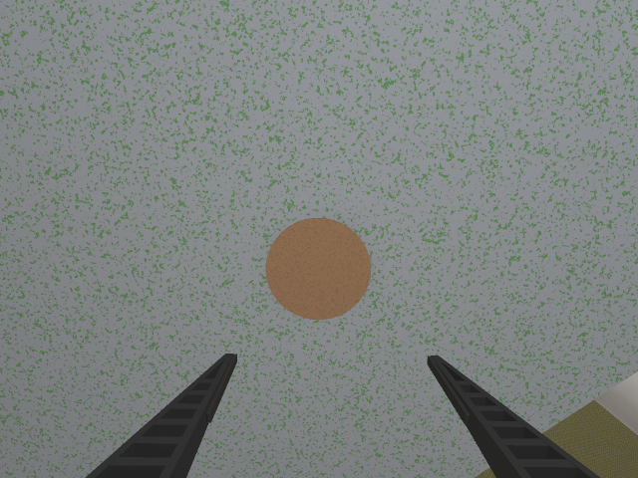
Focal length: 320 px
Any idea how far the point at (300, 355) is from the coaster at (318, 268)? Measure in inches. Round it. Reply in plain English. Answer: The straight-line distance between the point at (300, 355) and the coaster at (318, 268) is 4in.
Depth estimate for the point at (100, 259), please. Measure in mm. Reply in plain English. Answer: Seen from the camera, the point at (100, 259) lies at a depth of 310mm.
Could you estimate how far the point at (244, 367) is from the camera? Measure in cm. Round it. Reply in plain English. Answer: The camera is separated from the point at (244, 367) by 33cm.
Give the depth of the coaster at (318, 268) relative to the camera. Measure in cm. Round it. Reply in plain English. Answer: Measured from the camera, the coaster at (318, 268) is 30cm away.
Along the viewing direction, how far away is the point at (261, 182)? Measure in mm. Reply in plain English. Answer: In this image, the depth of the point at (261, 182) is roughly 294mm.
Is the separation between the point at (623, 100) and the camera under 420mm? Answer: Yes
